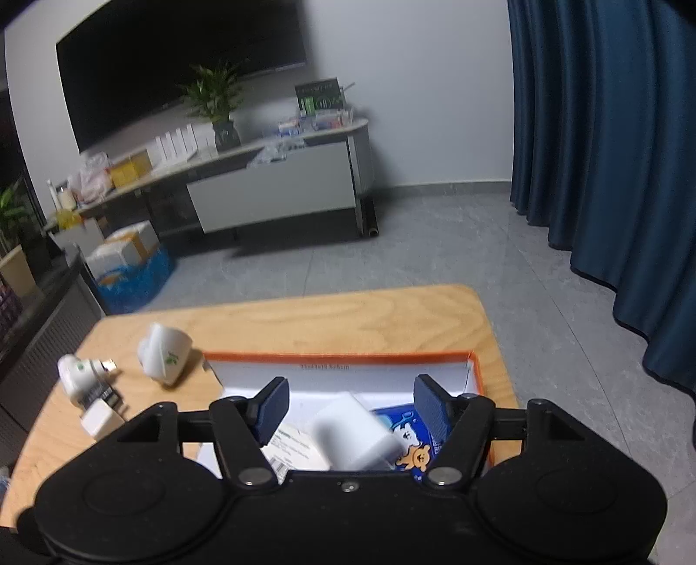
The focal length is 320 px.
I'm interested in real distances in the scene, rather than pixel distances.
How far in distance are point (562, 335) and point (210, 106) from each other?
1.482m

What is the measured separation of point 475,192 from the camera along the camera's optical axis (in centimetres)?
149.4

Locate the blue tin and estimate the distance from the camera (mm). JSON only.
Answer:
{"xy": [409, 439], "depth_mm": 196}

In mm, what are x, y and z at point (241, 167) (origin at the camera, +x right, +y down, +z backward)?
(-389, -489, -1037)

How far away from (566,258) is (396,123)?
0.935m

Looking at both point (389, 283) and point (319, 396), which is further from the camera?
point (389, 283)

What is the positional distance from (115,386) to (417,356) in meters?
0.354

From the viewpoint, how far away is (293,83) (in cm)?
118.3

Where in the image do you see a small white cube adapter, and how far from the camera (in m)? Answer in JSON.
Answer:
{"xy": [100, 420], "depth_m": 0.241}

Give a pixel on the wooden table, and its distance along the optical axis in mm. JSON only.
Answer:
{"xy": [348, 317], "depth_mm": 351}

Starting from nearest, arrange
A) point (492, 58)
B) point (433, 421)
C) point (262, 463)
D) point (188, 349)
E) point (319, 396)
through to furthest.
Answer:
point (262, 463) → point (433, 421) → point (319, 396) → point (188, 349) → point (492, 58)

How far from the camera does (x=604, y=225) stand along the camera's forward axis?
2.478 ft

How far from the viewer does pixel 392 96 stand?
1.220 metres

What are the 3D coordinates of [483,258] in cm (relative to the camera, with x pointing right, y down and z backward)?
(46.6, -16.6, -107.4)

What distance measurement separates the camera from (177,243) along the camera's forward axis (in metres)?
1.495

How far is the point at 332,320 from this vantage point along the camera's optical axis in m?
0.352

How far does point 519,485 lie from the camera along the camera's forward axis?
0.049 metres

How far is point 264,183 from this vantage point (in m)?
1.023

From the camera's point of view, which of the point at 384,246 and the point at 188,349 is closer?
the point at 188,349

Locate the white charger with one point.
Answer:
[355, 430]

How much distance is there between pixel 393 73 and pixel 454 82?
278 millimetres
